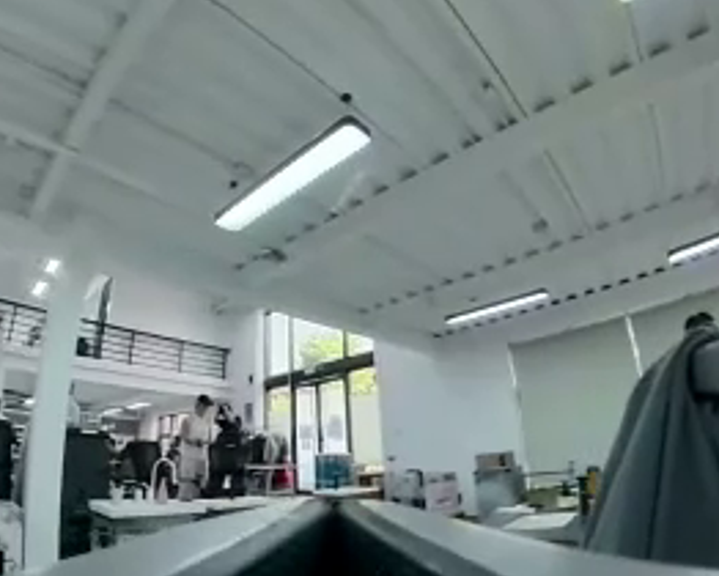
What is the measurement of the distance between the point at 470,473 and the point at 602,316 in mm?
2729

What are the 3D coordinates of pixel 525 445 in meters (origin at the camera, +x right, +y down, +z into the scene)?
(2.241, 2.102, 5.179)

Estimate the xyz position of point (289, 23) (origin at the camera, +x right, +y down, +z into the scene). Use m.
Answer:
(-0.312, -1.248, 1.733)

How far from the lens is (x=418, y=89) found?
7.174ft

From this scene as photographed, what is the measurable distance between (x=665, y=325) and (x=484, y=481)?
3.107 meters

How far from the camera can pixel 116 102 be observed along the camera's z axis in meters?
1.988

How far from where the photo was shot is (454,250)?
159.50 inches

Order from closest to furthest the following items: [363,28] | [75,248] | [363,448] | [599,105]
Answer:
[363,28], [599,105], [75,248], [363,448]

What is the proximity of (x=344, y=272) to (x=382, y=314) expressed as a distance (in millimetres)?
1275

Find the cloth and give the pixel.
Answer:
(703,456)

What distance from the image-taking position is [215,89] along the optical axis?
6.675 ft

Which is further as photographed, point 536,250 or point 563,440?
point 563,440

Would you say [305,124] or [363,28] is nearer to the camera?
[363,28]

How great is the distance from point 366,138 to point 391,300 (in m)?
3.258

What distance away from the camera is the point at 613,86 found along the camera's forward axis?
2066 mm

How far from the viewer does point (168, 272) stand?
3.455 m

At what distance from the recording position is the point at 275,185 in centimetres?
234.6

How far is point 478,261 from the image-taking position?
171.27 inches
